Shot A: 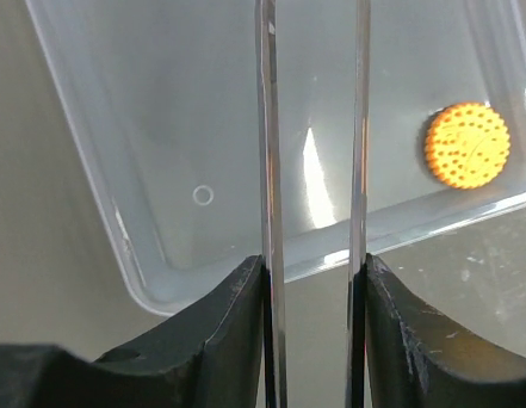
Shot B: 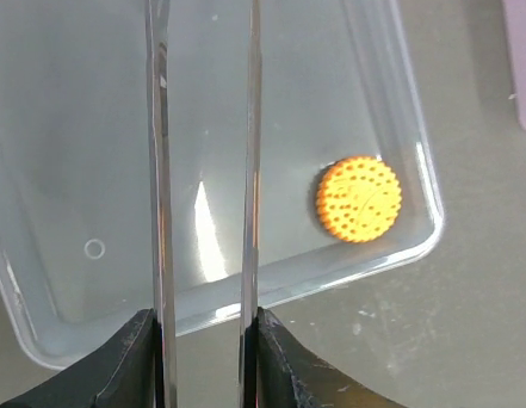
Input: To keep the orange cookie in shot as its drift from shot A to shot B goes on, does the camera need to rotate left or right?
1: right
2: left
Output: 2
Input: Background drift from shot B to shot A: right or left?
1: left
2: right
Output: 2
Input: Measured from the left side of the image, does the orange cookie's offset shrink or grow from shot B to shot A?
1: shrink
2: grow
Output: 2
